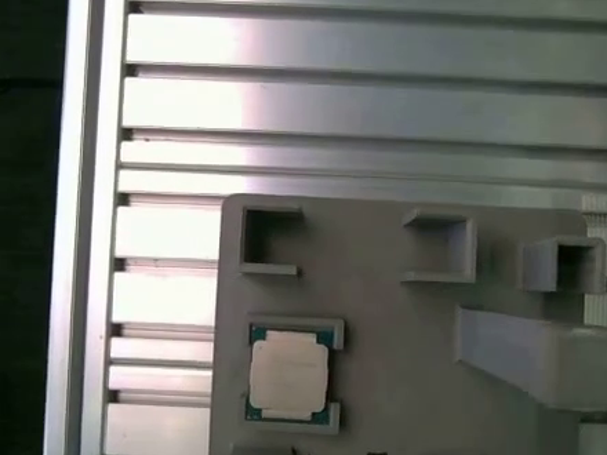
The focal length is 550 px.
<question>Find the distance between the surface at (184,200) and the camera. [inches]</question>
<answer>13.3 inches.</answer>
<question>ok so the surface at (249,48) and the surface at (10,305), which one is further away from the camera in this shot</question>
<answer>The surface at (10,305).</answer>
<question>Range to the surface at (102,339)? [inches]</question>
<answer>12.9 inches.</answer>
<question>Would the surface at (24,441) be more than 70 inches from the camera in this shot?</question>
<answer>No.</answer>
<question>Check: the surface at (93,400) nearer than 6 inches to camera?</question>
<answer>No.</answer>
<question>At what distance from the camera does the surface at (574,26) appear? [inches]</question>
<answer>13.5 inches.</answer>
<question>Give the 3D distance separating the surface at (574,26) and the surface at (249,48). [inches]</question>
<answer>7.9 inches.</answer>
